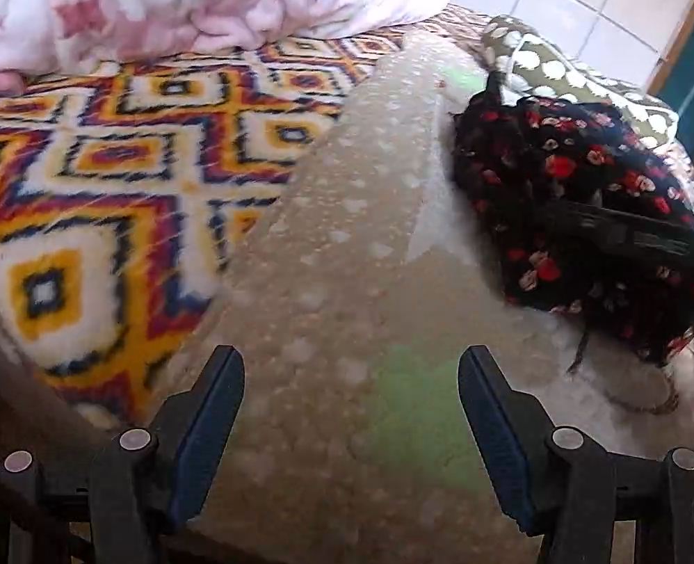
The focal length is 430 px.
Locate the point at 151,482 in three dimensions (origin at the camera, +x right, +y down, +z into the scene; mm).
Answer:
(-36, 39, 69)

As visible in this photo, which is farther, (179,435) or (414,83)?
(414,83)

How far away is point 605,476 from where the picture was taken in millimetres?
64

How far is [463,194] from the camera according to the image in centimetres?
35.5

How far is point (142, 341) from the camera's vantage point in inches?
7.38

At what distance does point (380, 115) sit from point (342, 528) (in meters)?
0.37

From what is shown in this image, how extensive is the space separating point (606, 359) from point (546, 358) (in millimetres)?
66

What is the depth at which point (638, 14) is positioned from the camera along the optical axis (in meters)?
1.59

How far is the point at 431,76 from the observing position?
562 mm

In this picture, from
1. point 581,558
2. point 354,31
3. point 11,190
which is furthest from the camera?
point 354,31

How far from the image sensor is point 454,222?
32.3 cm

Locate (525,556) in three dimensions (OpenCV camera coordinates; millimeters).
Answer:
(85, 136, 165)

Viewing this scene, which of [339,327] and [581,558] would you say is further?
[339,327]

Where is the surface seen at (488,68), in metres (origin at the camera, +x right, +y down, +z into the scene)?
(0.266, -0.394, 0.696)

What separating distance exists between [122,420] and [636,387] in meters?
0.33

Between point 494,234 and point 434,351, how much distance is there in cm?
12.9

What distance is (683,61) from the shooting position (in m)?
1.87

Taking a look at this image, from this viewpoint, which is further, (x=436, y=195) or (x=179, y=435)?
(x=436, y=195)

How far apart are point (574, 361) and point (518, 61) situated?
566 mm

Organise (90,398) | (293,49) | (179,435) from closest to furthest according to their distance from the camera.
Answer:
(179,435) → (90,398) → (293,49)

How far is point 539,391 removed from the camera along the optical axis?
0.23 meters

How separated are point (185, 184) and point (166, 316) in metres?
0.11

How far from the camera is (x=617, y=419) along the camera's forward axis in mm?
234
